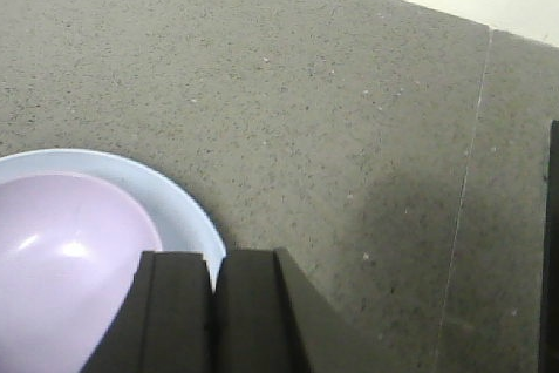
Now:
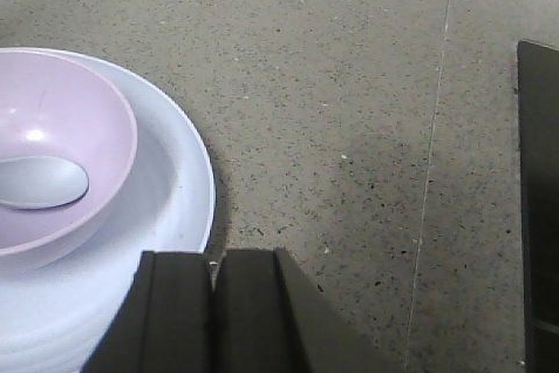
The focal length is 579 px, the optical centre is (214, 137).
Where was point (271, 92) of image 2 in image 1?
[297, 182]
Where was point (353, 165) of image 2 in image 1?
[374, 269]
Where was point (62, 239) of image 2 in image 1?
out of view
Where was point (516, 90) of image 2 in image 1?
[546, 179]
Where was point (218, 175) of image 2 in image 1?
hidden
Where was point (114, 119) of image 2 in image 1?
[143, 241]
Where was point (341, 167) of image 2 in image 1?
[363, 270]
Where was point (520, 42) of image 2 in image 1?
[555, 122]
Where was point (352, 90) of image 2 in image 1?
[378, 180]
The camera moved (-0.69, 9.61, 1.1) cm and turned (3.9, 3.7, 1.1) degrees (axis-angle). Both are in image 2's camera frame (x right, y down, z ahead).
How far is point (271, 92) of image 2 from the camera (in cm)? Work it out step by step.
In image 1: (297, 182)
Lens distortion: small
With the camera's turn undone = (297, 182) rotated by (-3.9, -3.7, -1.1) degrees = (261, 220)
Parallax in y = 220 − 92 = 128 px
Pixels from centre = 220 − 137 = 83 px
Depth = (focal length × move down − pixels from centre × move ahead) ÷ parallax = (579 × 9.61 − 83 × 1.1) ÷ 128 = (5564.19 − 91.3) ÷ 128 = 5472.89 ÷ 128 = 42.8 cm
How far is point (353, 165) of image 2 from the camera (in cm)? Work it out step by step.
In image 1: (374, 269)
Lens distortion: small
With the camera's turn undone = (374, 269) rotated by (-3.9, -3.7, -1.1) degrees = (340, 306)
Parallax in y = 306 − 165 = 141 px
Pixels from centre = 306 − 137 = 169 px
Depth = (focal length × move down − pixels from centre × move ahead) ÷ parallax = (579 × 9.61 − 169 × 1.1) ÷ 141 = (5564.19 − 185.9) ÷ 141 = 5378.29 ÷ 141 = 38.1 cm
